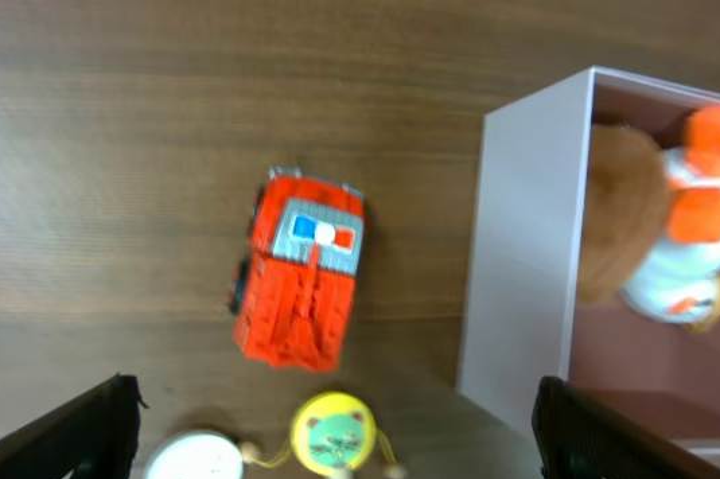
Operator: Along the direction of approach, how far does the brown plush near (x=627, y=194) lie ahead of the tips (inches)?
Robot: 5.5 in
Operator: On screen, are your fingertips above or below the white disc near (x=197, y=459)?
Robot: Above
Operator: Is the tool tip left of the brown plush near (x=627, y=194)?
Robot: Yes
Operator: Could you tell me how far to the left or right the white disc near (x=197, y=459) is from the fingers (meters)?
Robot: 0.078 m to the left
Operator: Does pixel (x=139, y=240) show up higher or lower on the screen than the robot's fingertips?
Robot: Higher
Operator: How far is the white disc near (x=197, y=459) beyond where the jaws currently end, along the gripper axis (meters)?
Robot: 0.091 m
